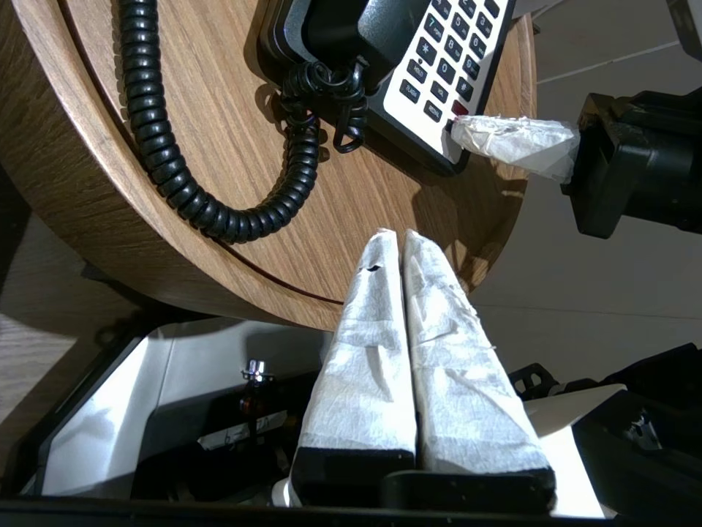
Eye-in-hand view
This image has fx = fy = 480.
quick q: the spot at pixel (589, 294) farther from cam than the spot at pixel (19, 345)?
=> Yep.
When you look at this photo, can you tell me which of the two, the spot at pixel (299, 198) or the spot at pixel (450, 473), is positioned farther away from the camera that took it?
=> spot at pixel (299, 198)
what's the real distance the spot at pixel (589, 294) to the spot at pixel (299, 198)
Give it in inches. Leave out the unit.
=> 36
What distance separates the spot at pixel (684, 129) from the spot at pixel (450, 473)? Give it in inches. Leave out the unit.
=> 10
Which is closest to the camera between the spot at pixel (123, 48) and the spot at pixel (684, 129)?
=> spot at pixel (123, 48)
